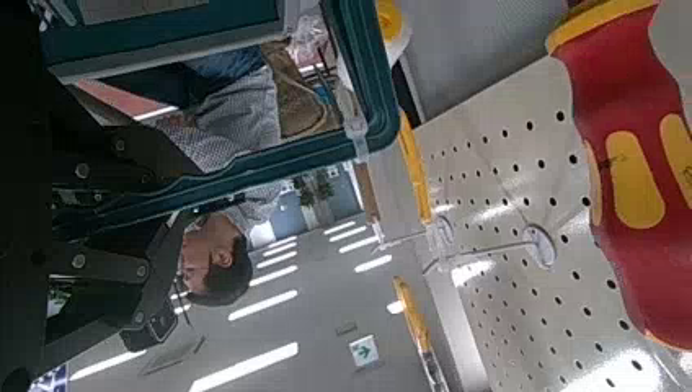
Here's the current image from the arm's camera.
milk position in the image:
Not in this picture
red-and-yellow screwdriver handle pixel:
(637, 164)
